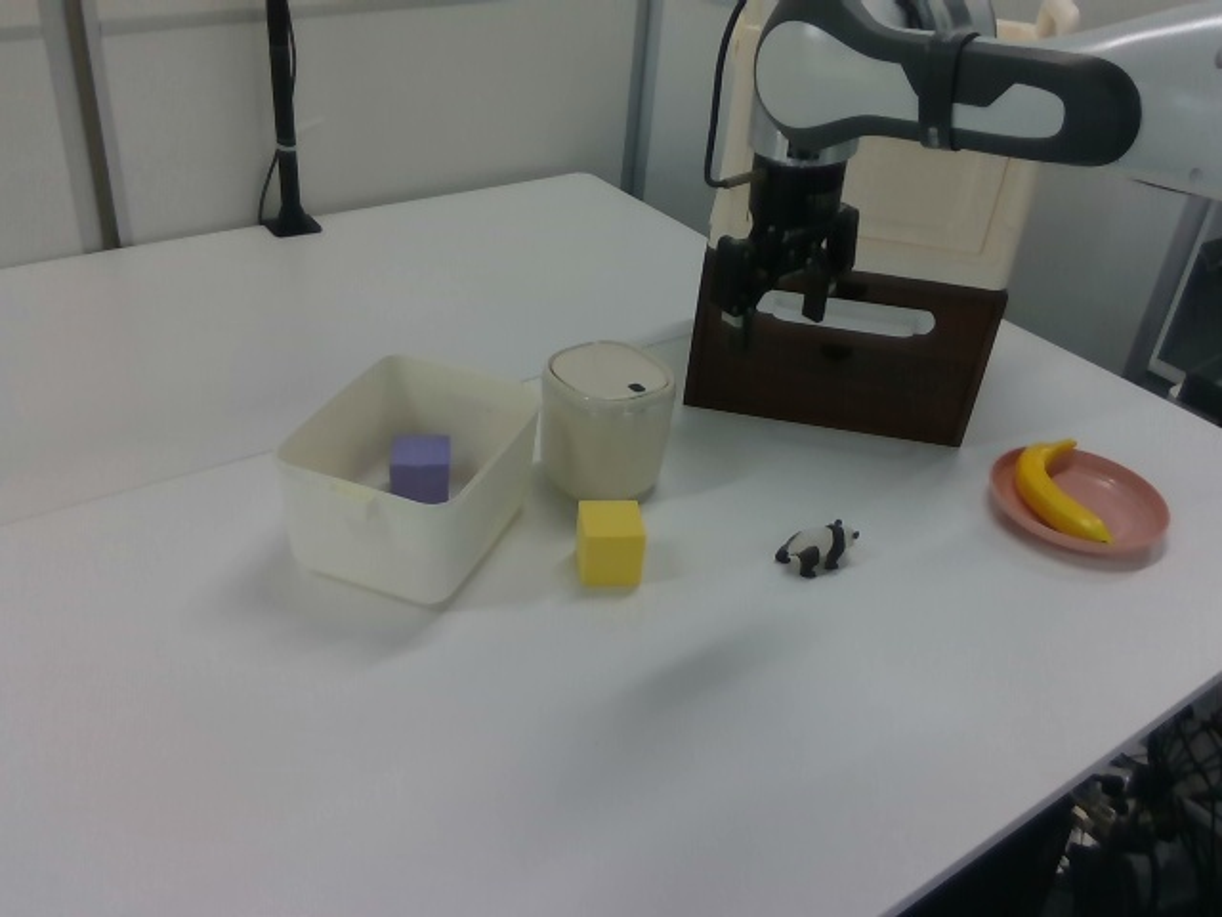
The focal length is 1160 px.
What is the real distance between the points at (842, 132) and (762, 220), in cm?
19.4
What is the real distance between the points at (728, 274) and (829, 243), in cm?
13.2
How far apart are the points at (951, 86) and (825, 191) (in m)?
0.24
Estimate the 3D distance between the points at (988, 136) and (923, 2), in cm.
13.3
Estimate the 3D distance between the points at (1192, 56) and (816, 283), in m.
0.43
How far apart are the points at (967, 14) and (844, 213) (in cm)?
23.9
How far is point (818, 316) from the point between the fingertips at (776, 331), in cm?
4.4
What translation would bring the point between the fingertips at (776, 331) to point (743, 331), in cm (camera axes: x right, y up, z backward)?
-3.3, -0.5, 4.2
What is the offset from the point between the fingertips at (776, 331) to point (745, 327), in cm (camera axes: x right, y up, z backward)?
-3.2, -0.2, 4.5
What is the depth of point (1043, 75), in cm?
64.0
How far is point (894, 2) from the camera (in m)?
0.74
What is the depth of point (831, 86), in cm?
72.3
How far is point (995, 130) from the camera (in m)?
0.67
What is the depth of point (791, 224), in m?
0.92
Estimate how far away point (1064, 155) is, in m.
0.65
